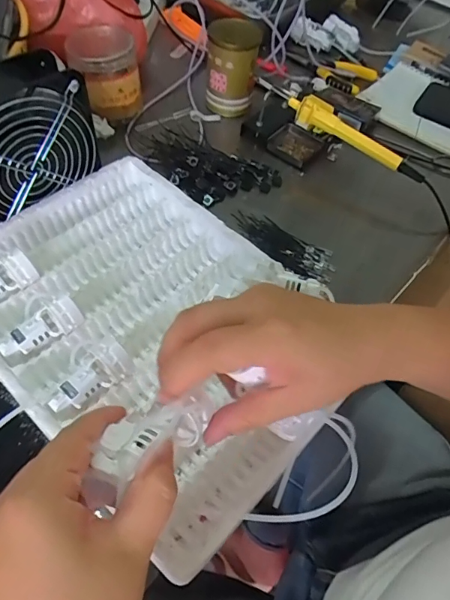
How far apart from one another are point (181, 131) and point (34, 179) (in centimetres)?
22.7

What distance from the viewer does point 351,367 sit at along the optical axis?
26.8cm

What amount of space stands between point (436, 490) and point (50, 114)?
51.0 cm

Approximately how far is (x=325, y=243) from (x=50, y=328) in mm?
419

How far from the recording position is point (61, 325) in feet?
1.243

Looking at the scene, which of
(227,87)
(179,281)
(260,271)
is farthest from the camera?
(227,87)

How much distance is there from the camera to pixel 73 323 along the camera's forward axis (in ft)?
1.240

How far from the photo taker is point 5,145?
40.0 cm

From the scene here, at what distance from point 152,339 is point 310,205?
32.8cm

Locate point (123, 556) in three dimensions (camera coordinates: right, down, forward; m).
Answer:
(-0.045, 0.114, 0.199)

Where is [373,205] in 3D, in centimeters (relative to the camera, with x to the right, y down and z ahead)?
(20.3, -12.9, 61.3)

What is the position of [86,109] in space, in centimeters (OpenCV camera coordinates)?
(-13.3, -18.4, 43.3)

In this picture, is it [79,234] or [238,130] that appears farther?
[238,130]

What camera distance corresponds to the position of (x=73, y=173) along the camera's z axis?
468mm

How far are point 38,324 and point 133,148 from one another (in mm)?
292

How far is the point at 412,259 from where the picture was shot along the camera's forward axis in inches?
23.73

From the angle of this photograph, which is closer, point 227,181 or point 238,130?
point 227,181

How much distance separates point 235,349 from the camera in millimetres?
242

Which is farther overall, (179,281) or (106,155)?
(106,155)

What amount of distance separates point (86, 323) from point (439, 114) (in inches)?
22.40

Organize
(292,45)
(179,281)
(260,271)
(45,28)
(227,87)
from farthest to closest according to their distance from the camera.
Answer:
(292,45) > (227,87) > (45,28) > (179,281) > (260,271)

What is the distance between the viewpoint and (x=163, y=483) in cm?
22.0

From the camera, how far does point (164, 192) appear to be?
1.598ft
